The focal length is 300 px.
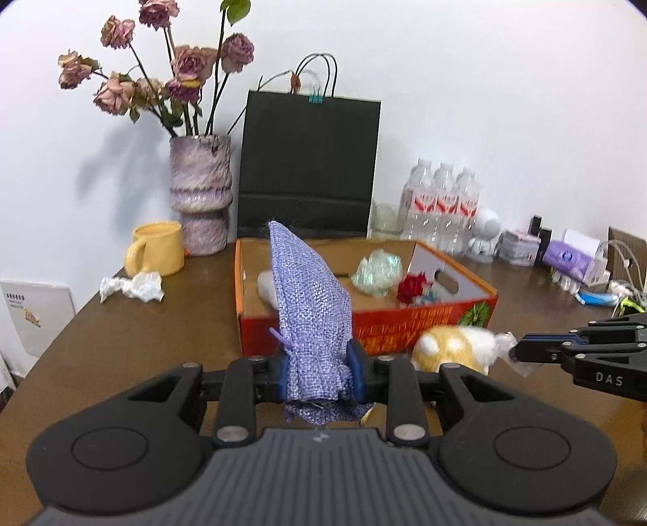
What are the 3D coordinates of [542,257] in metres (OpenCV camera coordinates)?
(0.639, -0.038, 0.711)

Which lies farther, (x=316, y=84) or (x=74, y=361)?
(x=316, y=84)

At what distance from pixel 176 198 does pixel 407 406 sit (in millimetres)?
569

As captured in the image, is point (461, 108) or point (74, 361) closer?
point (74, 361)

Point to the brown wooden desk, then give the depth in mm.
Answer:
(134,348), 303 mm

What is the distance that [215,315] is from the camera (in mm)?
391

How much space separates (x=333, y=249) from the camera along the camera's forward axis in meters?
0.503

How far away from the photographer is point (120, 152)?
1.863ft

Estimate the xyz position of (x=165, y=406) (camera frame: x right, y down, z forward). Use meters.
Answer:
(-0.041, 0.035, 0.066)

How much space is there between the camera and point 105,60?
1.494 ft

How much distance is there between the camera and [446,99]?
0.605 meters

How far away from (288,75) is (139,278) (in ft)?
1.620

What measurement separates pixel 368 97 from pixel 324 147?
0.651 feet

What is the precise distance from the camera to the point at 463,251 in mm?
736

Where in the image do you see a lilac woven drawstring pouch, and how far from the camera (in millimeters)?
(309, 300), 143 millimeters

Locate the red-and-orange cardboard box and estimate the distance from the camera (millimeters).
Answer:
[425,320], 319 millimeters

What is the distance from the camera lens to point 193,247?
56.9 centimetres

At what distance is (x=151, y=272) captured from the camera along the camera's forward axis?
0.453 metres

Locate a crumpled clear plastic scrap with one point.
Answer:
[510,349]

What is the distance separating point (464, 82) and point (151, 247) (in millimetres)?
785

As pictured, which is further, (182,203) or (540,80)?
(540,80)
